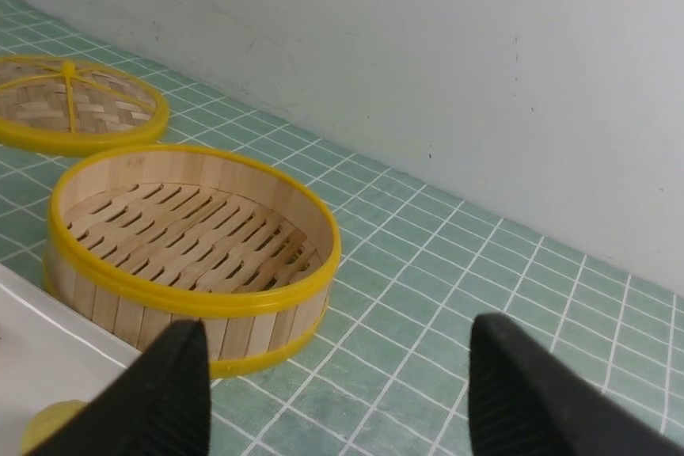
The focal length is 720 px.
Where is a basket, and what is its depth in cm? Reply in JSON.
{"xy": [191, 297], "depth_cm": 46.5}
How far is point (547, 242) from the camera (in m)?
0.81
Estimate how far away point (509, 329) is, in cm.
10.9
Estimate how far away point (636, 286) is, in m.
0.76
